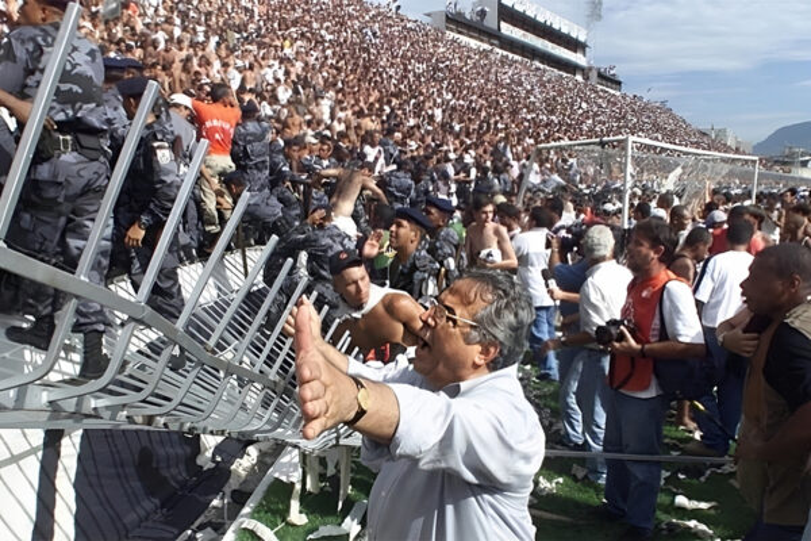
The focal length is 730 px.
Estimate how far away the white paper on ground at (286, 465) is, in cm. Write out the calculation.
Edges: (289, 446), (289, 483)
Real size ≈ 22.3 cm
Apparent size = 483 − 446 = 37 px
Distance = focal length × real size / apparent size = 730 × 22.3 / 37 = 440.0 cm
